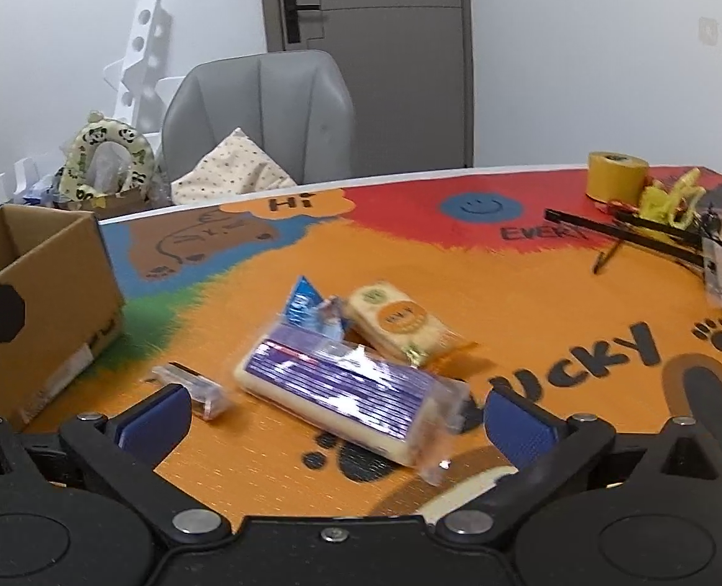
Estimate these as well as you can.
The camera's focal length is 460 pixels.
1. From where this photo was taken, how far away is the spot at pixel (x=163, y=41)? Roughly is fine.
162 cm.
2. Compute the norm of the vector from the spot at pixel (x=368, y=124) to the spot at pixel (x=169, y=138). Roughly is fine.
Just about 115 cm.
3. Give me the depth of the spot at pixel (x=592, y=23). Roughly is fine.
About 97 cm.
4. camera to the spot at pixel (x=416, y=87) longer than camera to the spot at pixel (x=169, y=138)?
yes
